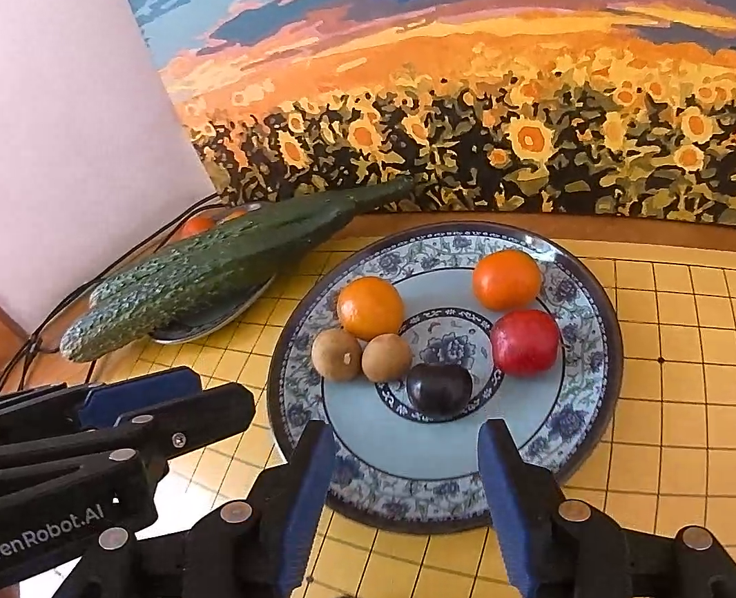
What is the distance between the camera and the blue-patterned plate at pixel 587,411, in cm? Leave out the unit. 16
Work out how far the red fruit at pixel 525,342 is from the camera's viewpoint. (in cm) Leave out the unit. 17
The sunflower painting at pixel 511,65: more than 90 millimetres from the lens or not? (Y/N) Y
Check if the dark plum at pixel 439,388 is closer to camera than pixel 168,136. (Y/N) Y
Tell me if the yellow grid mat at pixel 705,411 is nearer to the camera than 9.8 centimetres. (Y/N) N
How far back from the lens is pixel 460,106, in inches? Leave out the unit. 9
